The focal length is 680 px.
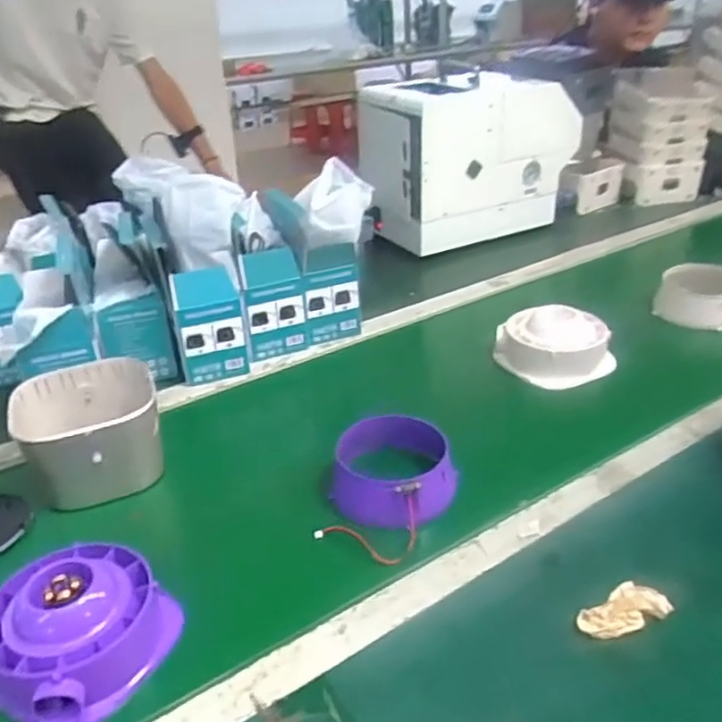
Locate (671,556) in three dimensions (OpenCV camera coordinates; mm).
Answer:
(279, 176, 610)

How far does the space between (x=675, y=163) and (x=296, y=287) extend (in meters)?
0.955

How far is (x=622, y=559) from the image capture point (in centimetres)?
61.2

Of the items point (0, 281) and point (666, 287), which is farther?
point (666, 287)

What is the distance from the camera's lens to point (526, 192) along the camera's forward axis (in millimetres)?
1311

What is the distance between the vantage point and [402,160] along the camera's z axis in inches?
45.07

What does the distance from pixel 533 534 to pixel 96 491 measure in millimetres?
442

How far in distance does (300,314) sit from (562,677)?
0.591 metres

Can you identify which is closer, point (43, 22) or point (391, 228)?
point (391, 228)

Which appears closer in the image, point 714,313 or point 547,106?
point 714,313

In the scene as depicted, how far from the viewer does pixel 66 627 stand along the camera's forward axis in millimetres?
518

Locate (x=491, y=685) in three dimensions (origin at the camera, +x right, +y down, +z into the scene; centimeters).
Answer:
(9.5, 23.5, 49.1)

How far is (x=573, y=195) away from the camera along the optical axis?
142.2 cm

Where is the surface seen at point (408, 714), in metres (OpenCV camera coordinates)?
(0.034, 0.252, 0.484)

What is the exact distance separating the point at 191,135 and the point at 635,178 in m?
1.255

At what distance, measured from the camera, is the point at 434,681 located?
501 millimetres

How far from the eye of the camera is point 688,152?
143.0cm

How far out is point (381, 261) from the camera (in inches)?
52.79

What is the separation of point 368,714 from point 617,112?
1.380m

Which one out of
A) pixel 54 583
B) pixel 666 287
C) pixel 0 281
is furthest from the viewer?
pixel 666 287

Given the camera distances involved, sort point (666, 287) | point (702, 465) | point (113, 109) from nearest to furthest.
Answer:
point (702, 465), point (666, 287), point (113, 109)

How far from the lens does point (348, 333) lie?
1.014m

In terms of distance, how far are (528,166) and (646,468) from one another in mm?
751
